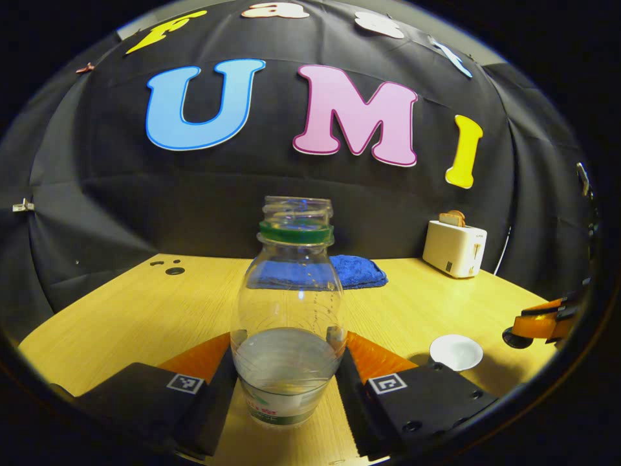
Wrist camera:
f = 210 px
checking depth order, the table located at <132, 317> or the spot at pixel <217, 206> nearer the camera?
table located at <132, 317>
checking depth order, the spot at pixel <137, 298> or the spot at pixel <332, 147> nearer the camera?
spot at pixel <137, 298>
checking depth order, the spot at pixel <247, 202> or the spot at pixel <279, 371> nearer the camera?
spot at pixel <279, 371>
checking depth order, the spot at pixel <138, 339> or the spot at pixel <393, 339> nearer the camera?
spot at pixel <138, 339>
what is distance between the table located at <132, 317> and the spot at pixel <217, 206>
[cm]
34.4
